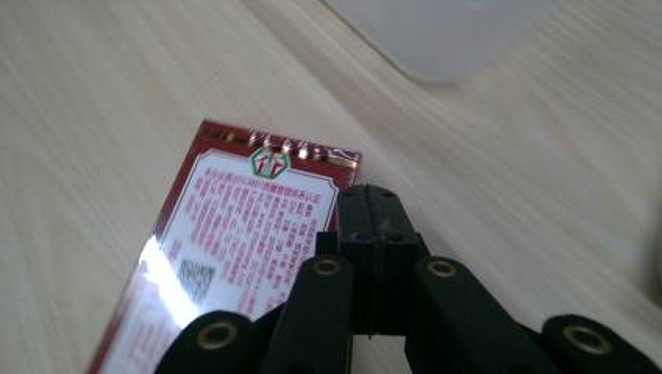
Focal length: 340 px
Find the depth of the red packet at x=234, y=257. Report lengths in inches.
approx. 5.0 inches
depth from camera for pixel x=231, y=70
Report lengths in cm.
approx. 15.8 centimeters
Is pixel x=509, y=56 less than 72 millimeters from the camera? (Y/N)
N
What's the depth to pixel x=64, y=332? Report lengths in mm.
approx. 121 millimeters
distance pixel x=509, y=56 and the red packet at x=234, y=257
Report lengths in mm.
approx. 147 millimeters
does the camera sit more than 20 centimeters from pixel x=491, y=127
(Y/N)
N
